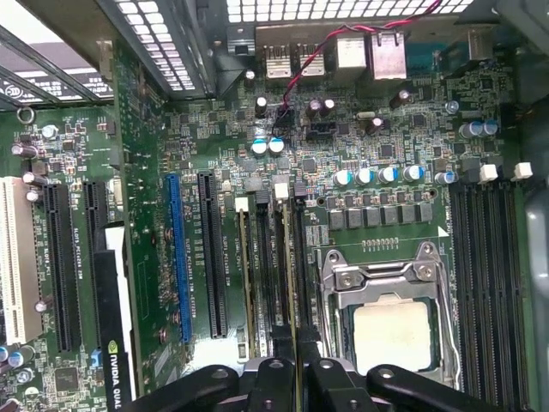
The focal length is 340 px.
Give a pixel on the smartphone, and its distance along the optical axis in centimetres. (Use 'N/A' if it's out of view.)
N/A
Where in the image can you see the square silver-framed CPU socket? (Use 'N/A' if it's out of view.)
(390, 309)
